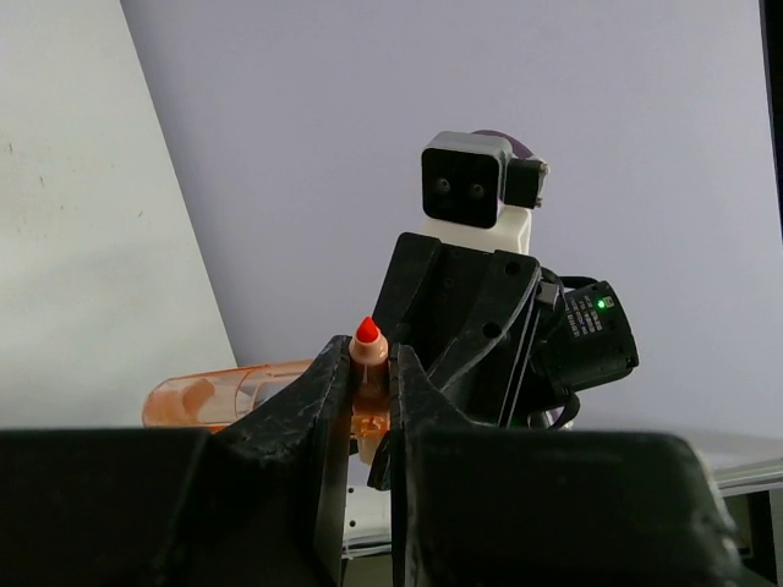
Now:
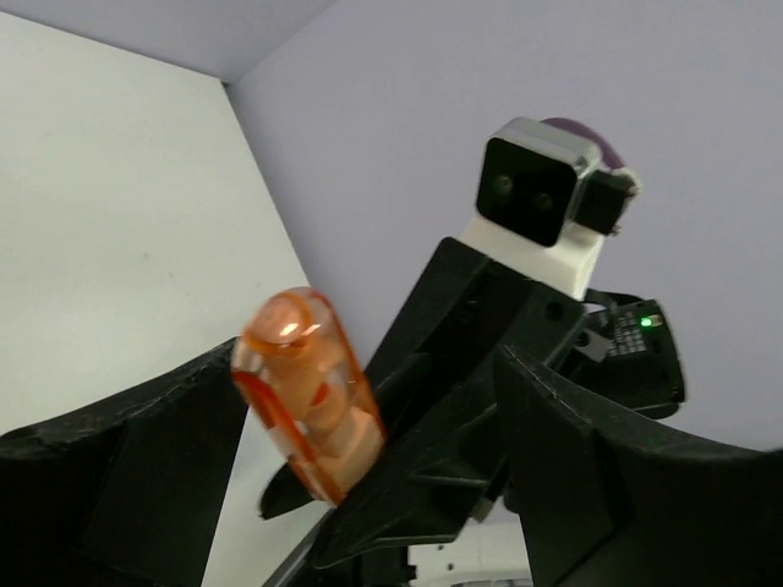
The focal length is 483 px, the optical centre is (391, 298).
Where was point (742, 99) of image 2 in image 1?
[620, 129]
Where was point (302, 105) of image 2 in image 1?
[209, 19]
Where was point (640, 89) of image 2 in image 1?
[549, 99]
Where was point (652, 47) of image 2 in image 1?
[564, 64]
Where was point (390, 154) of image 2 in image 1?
[305, 100]
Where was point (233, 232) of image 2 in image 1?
[114, 145]
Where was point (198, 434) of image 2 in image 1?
on the gripper
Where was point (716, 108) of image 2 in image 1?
[602, 131]
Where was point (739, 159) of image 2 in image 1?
[611, 178]
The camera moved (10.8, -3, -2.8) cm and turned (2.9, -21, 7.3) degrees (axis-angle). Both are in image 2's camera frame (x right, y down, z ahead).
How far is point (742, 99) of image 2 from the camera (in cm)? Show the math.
In image 1: (620, 129)
Lens distortion: small
With the camera's turn undone = (620, 129) rotated by (-2.9, 21, -7.3) degrees = (855, 63)
Disparity in x = 855 − 742 = 113 px
Pixels from centre = 855 − 391 = 464 px
Depth = (focal length × move right − pixels from centre × move ahead) / disparity = (483 × 10.8 − 464 × (-2.8)) / 113 = (5216.4 − (-1299.2)) / 113 = 6515.6 / 113 = 57.7 cm
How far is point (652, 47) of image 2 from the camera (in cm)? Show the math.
In image 1: (564, 64)
Lens distortion: small
With the camera's turn undone = (564, 64) rotated by (-2.9, 21, -7.3) degrees = (757, 10)
Disparity in x = 757 − 652 = 105 px
Pixels from centre = 757 − 391 = 366 px
Depth = (focal length × move right − pixels from centre × move ahead) / disparity = (483 × 10.8 − 366 × (-2.8)) / 105 = (5216.4 − (-1024.8)) / 105 = 6241.2 / 105 = 59.4 cm
